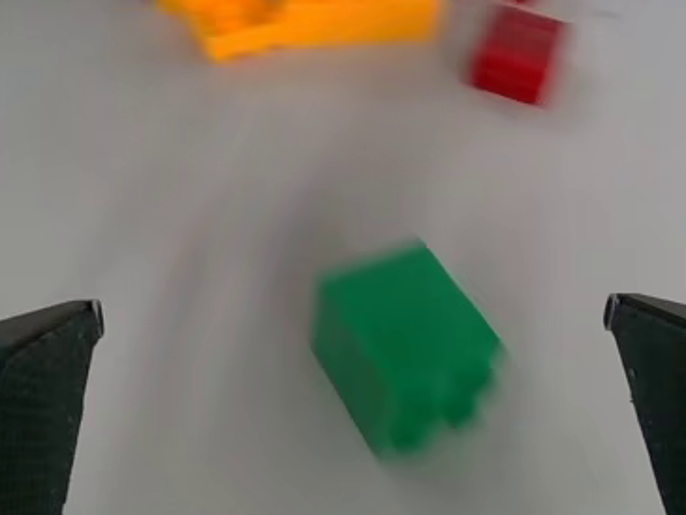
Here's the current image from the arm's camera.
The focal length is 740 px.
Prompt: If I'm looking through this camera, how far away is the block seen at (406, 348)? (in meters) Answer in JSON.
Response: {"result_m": 0.17}

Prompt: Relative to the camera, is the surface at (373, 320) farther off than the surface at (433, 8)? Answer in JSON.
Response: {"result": false}

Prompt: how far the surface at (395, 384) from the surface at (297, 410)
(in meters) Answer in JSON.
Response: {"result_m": 0.04}

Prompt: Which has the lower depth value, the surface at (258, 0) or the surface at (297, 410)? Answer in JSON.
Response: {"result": "surface at (297, 410)"}

